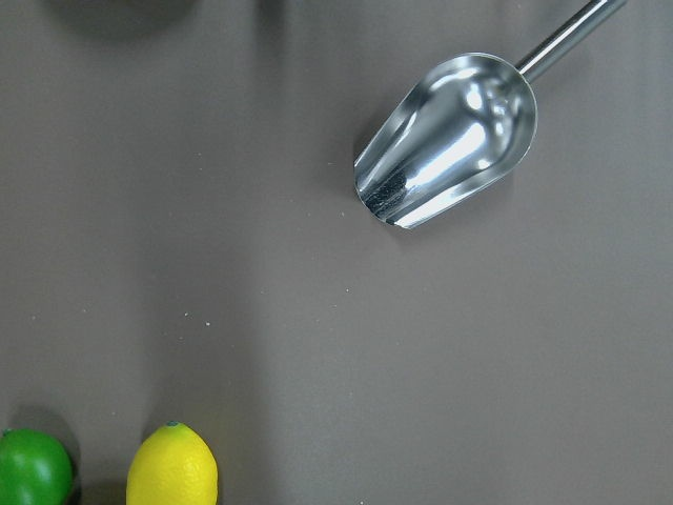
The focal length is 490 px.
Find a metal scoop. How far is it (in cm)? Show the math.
Location: (447, 138)
Opposite edges: (450, 58), (531, 140)
Apparent size = √((531 − 450)² + (140 − 58)²) = 115 px
Real size ≈ 8.8 cm
Depth = focal length × real size ÷ apparent size = 490 × 8.8 ÷ 115 = 37.5 cm
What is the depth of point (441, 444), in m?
0.413
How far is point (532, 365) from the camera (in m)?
0.413
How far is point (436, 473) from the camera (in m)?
0.413
